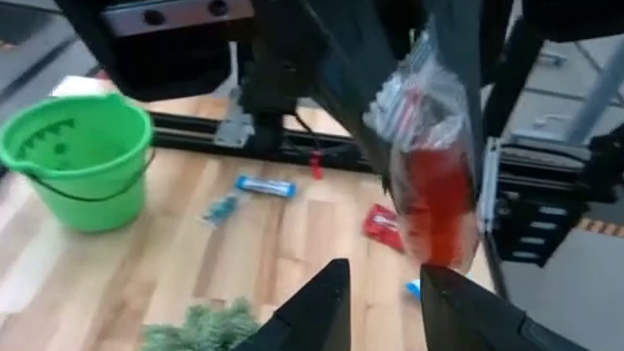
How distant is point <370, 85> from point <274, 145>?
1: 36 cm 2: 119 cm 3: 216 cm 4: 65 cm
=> 4
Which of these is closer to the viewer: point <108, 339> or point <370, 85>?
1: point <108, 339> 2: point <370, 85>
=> 2
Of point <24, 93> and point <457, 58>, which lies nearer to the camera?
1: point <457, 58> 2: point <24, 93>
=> 1
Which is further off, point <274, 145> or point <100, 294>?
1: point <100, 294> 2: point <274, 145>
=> 2
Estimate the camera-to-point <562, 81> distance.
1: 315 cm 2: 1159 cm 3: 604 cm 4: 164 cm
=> 1
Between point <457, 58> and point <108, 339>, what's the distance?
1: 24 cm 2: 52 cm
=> 2
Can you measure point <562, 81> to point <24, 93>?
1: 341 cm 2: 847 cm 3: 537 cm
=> 1
